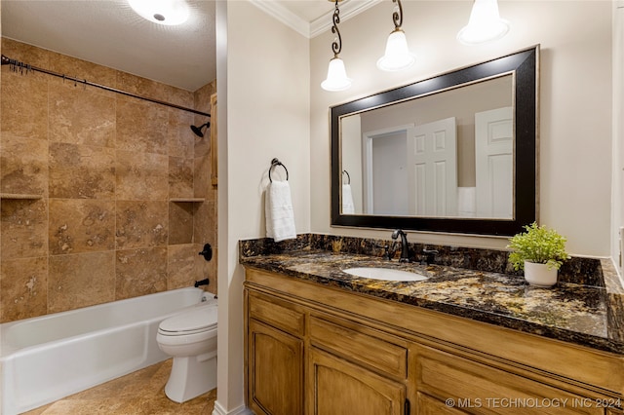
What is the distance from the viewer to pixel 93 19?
6.63ft

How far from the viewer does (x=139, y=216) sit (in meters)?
2.89

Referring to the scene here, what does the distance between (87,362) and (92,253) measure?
0.93 m

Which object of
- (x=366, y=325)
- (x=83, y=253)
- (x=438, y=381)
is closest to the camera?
(x=438, y=381)

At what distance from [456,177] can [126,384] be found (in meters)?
2.57

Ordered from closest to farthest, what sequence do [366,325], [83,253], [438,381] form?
1. [438,381]
2. [366,325]
3. [83,253]

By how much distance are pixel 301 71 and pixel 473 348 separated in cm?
193

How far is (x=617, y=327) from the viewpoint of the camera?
0.70m

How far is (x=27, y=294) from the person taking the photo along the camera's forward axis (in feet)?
7.61

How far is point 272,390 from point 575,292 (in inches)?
54.4

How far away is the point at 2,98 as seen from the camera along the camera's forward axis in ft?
7.32

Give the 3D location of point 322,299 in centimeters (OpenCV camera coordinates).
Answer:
(4, 40, 131)

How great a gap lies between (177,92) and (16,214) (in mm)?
1779

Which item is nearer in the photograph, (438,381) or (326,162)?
(438,381)

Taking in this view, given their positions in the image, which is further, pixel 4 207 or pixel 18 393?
pixel 4 207

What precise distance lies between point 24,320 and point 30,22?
2149mm

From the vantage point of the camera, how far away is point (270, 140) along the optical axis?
75.0 inches

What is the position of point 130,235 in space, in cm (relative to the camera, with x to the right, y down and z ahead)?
(-171, 26, 283)

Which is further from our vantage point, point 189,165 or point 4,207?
point 189,165

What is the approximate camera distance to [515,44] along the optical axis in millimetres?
1322

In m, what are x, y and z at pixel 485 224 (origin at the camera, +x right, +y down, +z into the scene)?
(0.81, 0.08, 1.41)

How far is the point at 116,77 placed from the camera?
9.08ft

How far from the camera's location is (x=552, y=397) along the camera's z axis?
748 mm
